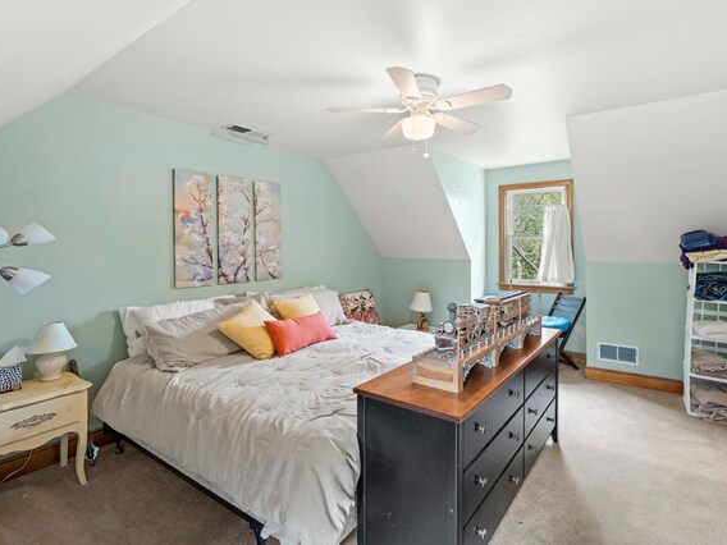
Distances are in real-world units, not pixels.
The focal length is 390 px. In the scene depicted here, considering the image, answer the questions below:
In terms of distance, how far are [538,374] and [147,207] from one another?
9.83 ft

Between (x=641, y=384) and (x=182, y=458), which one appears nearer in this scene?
(x=182, y=458)

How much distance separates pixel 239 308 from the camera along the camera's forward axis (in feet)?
9.86

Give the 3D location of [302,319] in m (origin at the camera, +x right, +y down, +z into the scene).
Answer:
(-0.48, 0.37, 3.10)

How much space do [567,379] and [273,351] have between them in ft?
9.80

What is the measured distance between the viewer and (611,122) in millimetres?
2837

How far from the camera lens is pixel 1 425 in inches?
81.6

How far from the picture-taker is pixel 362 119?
307cm

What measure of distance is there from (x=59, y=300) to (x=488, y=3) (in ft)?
9.89

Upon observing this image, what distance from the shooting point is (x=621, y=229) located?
11.4 feet

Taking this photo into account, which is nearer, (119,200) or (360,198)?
(119,200)

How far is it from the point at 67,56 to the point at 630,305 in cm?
446

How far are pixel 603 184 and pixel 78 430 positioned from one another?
418 cm

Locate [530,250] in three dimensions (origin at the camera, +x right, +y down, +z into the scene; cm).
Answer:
(211, -28, 480)

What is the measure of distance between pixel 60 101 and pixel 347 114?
6.14 feet

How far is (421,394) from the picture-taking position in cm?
153

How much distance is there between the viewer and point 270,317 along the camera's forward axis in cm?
304

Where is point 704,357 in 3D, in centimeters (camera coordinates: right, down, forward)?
(279, 70, 305)

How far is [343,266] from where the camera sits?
4.73 m

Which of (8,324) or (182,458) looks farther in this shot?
(8,324)

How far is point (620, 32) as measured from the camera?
178 cm

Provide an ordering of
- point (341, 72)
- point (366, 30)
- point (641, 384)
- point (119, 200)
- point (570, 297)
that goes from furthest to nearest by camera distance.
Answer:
point (570, 297)
point (641, 384)
point (119, 200)
point (341, 72)
point (366, 30)

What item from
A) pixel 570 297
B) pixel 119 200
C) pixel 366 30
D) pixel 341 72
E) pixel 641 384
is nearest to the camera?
pixel 366 30
